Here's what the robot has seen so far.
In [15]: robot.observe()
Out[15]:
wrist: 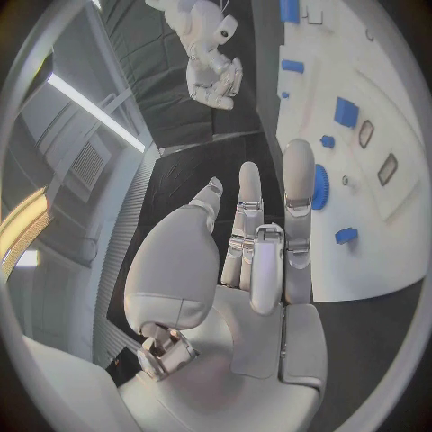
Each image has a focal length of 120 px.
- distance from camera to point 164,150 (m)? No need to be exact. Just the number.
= 1.4
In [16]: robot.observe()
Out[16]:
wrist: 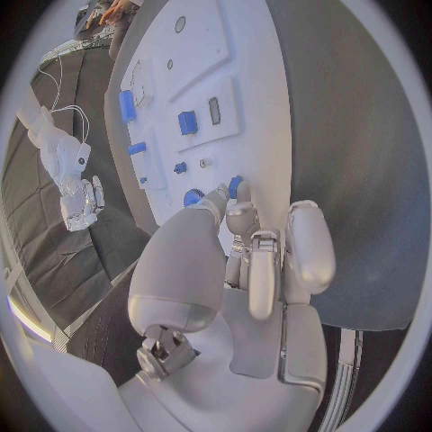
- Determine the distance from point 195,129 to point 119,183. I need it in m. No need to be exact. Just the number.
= 1.1
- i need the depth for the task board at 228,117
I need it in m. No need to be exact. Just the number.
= 0.1
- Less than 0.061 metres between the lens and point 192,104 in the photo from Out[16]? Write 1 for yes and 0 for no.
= 0
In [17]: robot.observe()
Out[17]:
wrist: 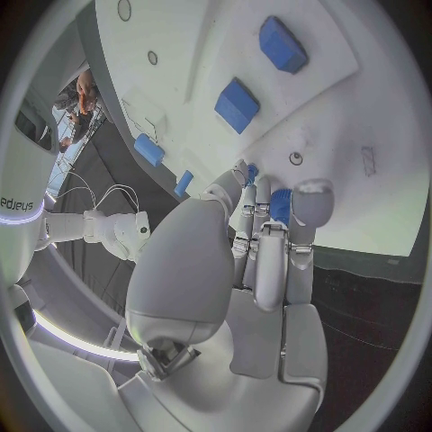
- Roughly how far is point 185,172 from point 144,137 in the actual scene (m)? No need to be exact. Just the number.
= 0.1
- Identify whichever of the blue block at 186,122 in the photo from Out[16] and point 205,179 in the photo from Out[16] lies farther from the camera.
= point 205,179 in the photo from Out[16]
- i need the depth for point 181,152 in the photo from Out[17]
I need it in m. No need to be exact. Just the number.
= 0.2
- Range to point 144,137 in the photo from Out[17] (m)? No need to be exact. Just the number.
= 0.2
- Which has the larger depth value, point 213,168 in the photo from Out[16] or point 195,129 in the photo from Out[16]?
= point 213,168 in the photo from Out[16]
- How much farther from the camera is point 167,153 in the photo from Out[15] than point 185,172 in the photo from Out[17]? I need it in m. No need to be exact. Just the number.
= 1.2
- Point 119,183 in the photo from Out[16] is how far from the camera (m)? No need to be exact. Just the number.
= 0.9
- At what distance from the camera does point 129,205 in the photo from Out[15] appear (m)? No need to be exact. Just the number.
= 1.3
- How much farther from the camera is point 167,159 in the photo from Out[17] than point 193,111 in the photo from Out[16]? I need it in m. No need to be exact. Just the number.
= 0.1
